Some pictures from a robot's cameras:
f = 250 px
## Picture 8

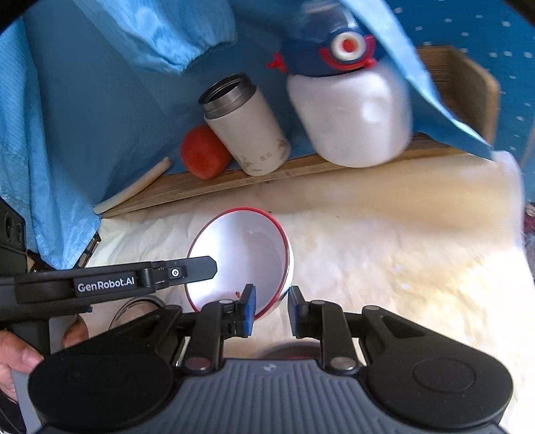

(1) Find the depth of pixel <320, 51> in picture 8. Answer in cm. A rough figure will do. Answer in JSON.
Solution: {"answer_cm": 14}
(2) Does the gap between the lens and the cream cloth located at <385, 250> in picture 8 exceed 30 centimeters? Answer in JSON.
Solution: {"answer": false}
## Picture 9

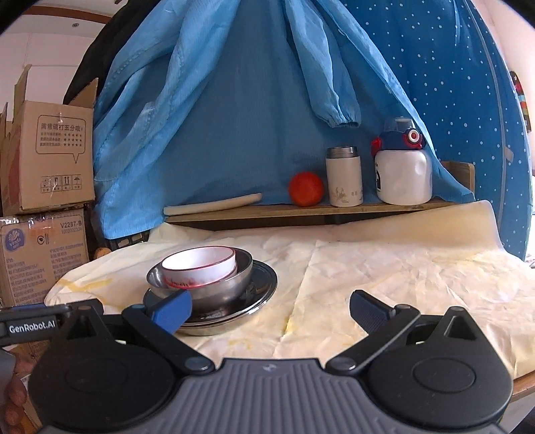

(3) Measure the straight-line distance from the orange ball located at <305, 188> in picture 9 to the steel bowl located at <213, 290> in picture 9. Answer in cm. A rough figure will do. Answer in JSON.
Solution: {"answer_cm": 30}
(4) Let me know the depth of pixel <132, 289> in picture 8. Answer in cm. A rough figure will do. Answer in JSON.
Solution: {"answer_cm": 12}
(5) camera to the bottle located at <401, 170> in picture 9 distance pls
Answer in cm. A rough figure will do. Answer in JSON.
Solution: {"answer_cm": 37}
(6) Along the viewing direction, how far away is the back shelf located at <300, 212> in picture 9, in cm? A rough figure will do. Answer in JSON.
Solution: {"answer_cm": 47}
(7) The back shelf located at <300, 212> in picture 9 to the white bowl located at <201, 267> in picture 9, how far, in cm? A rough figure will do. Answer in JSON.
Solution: {"answer_cm": 28}
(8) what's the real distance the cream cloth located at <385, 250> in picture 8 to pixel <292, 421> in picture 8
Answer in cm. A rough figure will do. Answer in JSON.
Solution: {"answer_cm": 23}
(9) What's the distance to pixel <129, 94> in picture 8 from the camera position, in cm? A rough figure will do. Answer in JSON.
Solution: {"answer_cm": 29}
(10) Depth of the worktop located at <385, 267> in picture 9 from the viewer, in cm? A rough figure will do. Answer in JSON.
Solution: {"answer_cm": 33}
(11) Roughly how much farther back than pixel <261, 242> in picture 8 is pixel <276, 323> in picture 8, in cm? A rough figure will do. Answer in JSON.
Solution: {"answer_cm": 8}
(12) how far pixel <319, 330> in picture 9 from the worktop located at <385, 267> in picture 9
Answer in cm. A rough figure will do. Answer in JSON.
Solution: {"answer_cm": 16}
